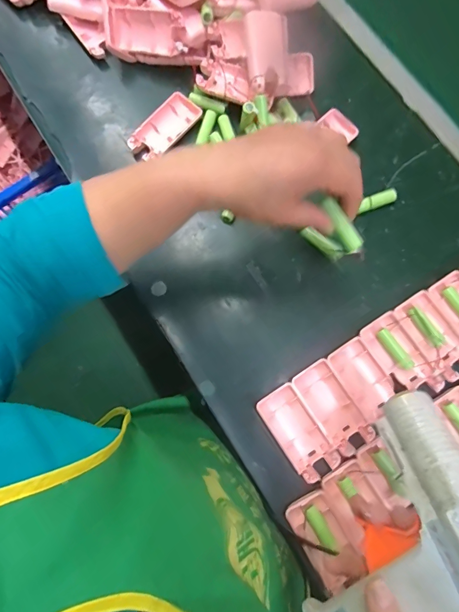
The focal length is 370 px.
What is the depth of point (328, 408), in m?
0.380
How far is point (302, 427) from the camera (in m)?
0.378
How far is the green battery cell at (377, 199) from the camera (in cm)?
43.5
